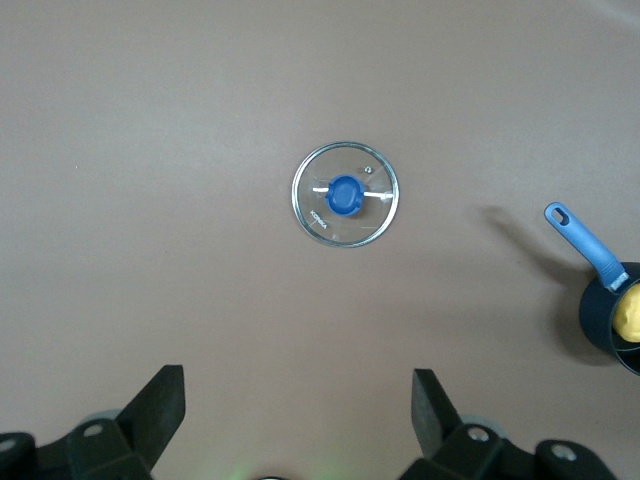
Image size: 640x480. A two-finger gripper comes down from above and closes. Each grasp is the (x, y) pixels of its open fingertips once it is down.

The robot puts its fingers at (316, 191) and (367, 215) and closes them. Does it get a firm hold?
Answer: Yes

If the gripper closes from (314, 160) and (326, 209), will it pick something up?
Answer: No

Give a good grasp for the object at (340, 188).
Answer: [[337, 171], [350, 220]]

